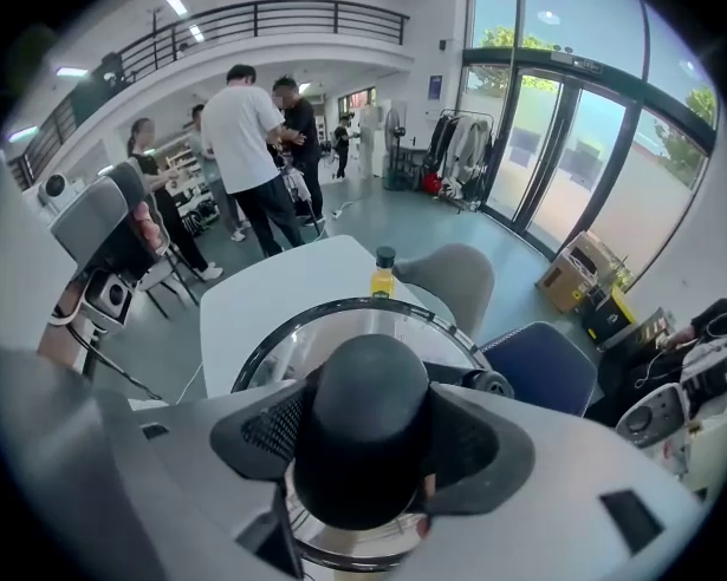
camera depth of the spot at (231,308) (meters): 0.53
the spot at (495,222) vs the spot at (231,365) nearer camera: spot at (231,365)
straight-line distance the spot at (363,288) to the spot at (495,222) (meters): 3.66
